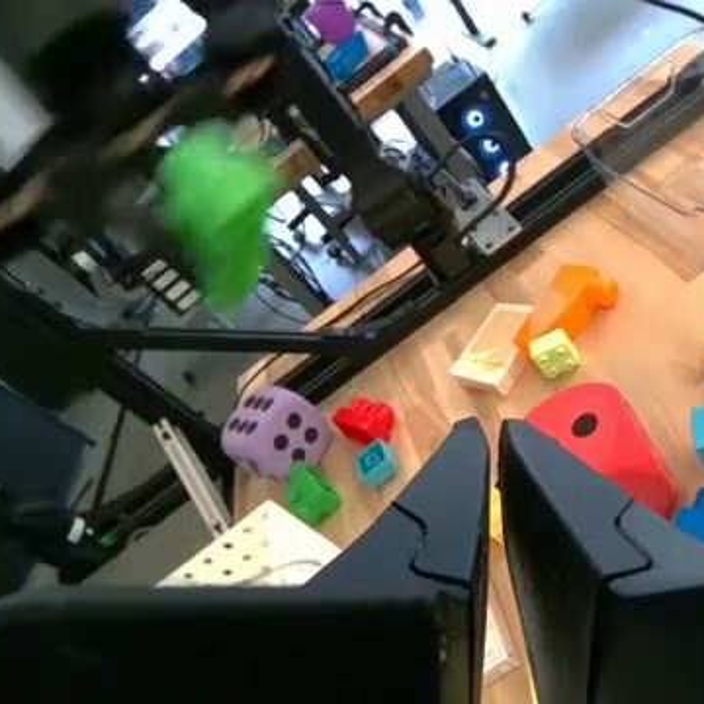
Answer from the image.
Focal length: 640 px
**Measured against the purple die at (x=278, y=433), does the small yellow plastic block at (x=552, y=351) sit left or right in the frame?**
right

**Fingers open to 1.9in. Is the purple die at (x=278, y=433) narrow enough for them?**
no

